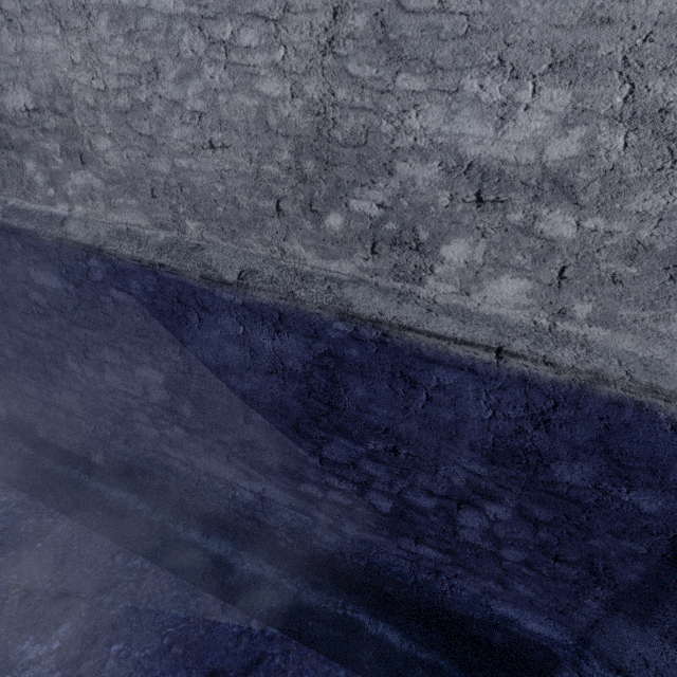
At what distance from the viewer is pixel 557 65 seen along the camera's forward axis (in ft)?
4.78

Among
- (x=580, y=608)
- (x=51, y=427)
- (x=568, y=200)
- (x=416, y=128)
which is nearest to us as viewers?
(x=568, y=200)

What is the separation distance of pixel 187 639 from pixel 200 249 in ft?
9.01

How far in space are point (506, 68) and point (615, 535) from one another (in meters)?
2.53

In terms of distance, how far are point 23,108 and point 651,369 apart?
4.35 metres

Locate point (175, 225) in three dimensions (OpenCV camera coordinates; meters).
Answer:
(-1.15, -0.79, 2.39)

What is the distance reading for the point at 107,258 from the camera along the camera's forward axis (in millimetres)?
2467

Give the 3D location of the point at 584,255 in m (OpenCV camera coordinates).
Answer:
(1.20, -0.41, 1.65)

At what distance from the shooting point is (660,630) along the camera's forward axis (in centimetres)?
194

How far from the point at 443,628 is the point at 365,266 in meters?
2.79

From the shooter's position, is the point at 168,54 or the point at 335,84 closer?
the point at 335,84

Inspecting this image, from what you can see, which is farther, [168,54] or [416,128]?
[168,54]

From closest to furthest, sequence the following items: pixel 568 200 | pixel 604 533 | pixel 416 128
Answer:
pixel 568 200, pixel 416 128, pixel 604 533

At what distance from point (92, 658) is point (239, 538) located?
1123mm

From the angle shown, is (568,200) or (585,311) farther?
(585,311)

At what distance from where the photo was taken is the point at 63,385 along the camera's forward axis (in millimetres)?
3256

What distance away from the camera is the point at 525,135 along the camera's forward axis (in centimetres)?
157

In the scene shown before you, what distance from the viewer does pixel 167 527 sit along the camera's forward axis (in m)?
3.04

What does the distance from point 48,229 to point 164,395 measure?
1556 millimetres

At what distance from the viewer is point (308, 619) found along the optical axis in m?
2.59

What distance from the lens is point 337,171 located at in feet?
6.24

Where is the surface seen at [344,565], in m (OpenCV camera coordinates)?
(0.05, 1.83, 2.73)

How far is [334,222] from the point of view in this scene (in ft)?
6.57
